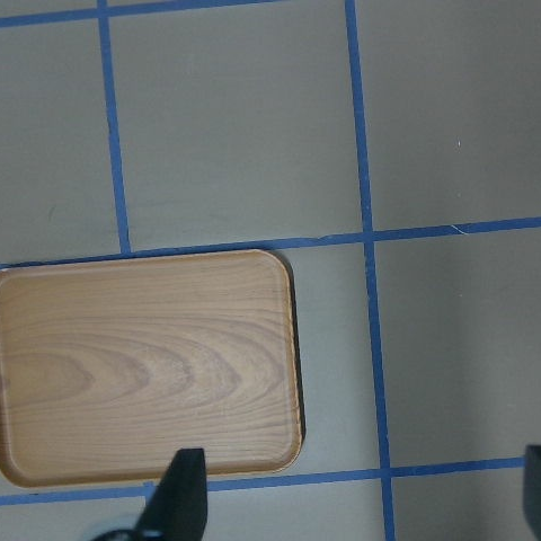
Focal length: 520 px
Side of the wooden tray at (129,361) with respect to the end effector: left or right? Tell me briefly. Horizontally, the wooden tray at (129,361) is offset from the gripper to the left.
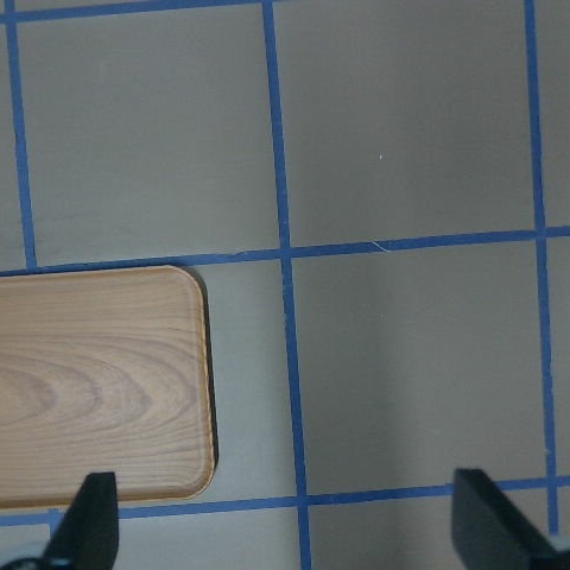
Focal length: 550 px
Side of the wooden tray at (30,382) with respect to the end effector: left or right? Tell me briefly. Horizontally, the wooden tray at (30,382) is offset from the gripper to the left.
